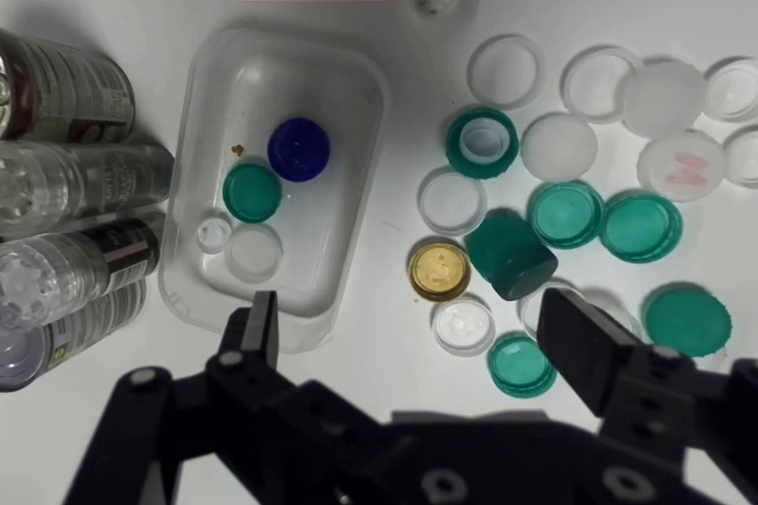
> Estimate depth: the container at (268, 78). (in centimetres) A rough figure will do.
approx. 31 centimetres
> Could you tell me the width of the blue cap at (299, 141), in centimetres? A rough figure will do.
approx. 4 centimetres
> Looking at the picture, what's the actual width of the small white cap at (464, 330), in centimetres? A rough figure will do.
approx. 4 centimetres
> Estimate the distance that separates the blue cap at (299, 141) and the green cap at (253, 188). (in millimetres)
approx. 44 millimetres
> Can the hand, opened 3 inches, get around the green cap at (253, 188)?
yep
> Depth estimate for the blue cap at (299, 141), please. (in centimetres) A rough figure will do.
approx. 31 centimetres
